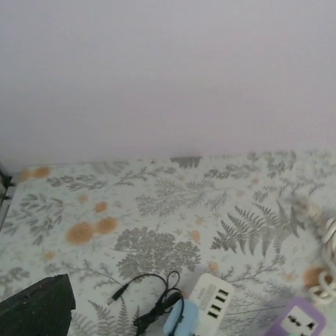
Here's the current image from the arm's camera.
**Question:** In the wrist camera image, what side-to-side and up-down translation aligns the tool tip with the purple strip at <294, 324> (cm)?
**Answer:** Shift it 9.4 centimeters right and 25.6 centimeters down.

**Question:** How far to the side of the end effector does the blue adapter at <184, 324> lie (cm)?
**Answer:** Around 3.5 centimeters left.

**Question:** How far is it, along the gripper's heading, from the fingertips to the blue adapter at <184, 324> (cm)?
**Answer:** 17.3 centimeters or so.

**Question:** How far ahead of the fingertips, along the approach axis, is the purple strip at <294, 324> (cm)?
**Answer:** Close to 20.6 centimeters.

